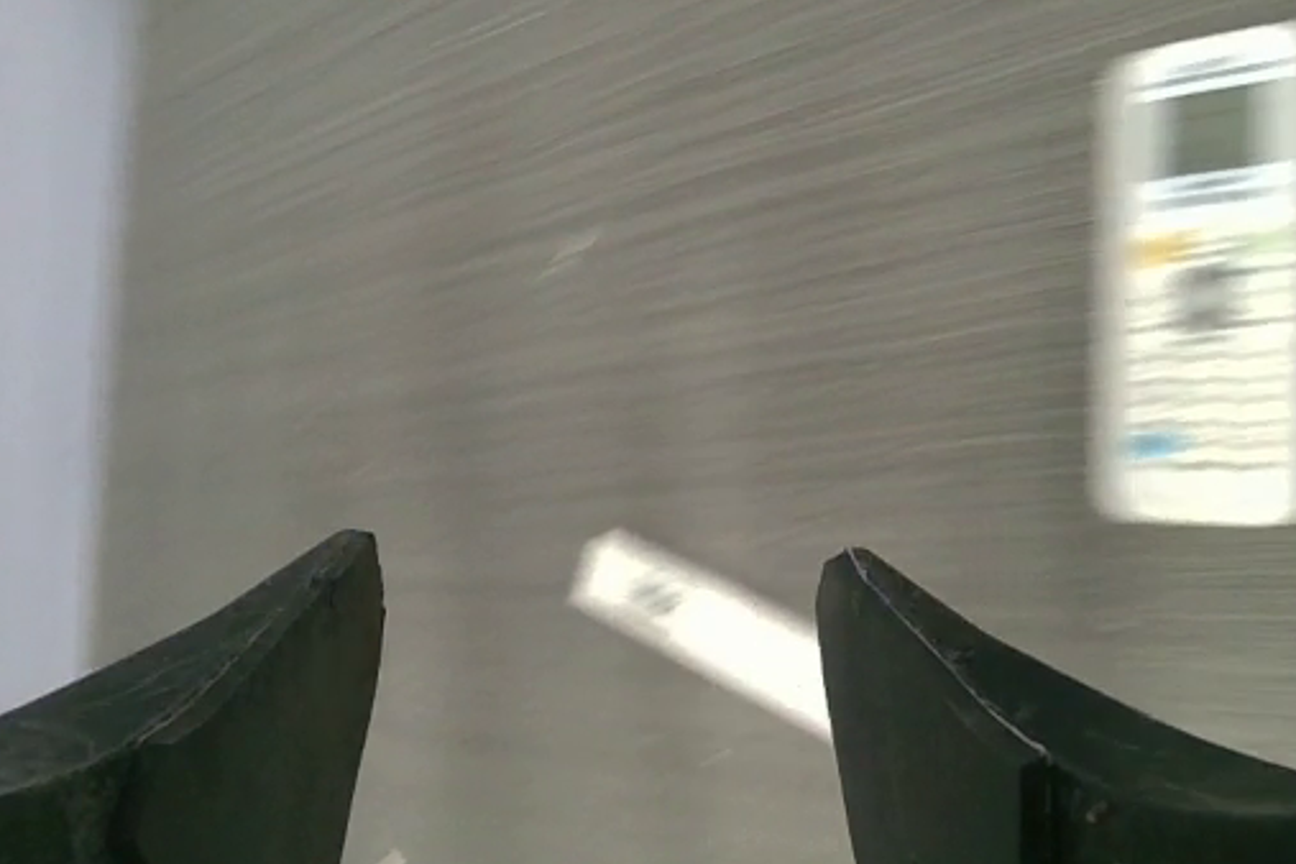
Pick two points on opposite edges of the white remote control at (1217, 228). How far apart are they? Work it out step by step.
Real size: about 13.0 cm
Edge pixels: (1207, 522), (1225, 34)
Apparent size = sqrt((1225 - 1207)^2 + (522 - 34)^2) = 488 px
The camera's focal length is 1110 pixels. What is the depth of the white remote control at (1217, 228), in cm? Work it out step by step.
Depth = focal length * real size / apparent size = 1110 * 13.0 / 488 = 29.6 cm
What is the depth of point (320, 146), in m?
0.613
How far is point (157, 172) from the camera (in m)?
0.740
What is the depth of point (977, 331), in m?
0.353
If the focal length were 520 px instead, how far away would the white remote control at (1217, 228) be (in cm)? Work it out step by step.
Depth = focal length * real size / apparent size = 520 * 13.0 / 488 = 13.9 cm
